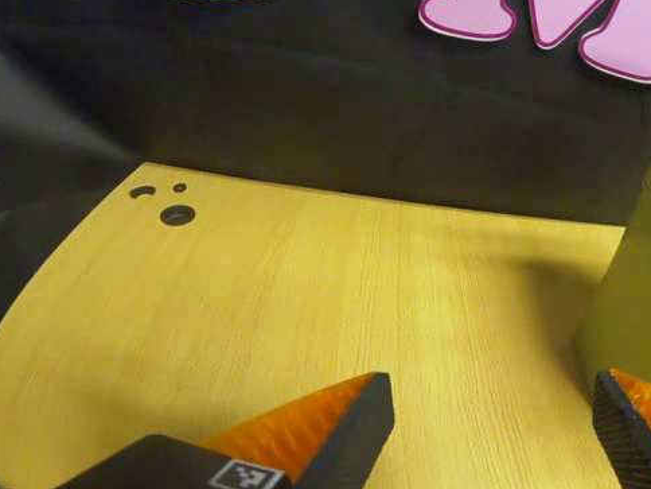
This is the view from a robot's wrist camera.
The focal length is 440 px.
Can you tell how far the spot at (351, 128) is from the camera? 22.5 inches.
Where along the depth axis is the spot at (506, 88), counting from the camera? 18.9 inches.
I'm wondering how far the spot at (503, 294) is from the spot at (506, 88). 12.2 inches.
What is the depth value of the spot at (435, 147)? 22.5 inches.
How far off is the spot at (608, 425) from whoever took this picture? 4.3 inches.
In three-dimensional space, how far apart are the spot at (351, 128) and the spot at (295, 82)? 4.2 inches.
